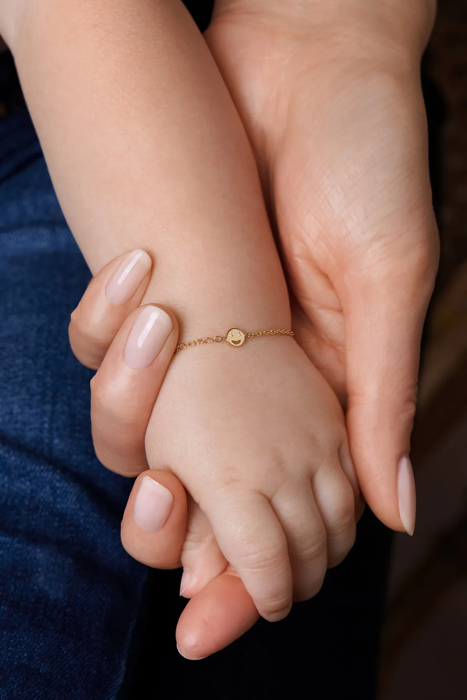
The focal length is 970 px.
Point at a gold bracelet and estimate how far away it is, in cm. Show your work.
Position in the image: (234, 338)
Edge pixels: (175, 348), (292, 331)
Span in pixels = √((292 - 175)² + (348 - 331)²) = 118 px
True span ≈ 3.6 cm
Distance = focal length · true span / span in pixels = 970 · 3.6 / 118 = 29.6 cm
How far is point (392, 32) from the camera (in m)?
0.342
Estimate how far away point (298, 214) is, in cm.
32.7
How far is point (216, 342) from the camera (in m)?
0.294
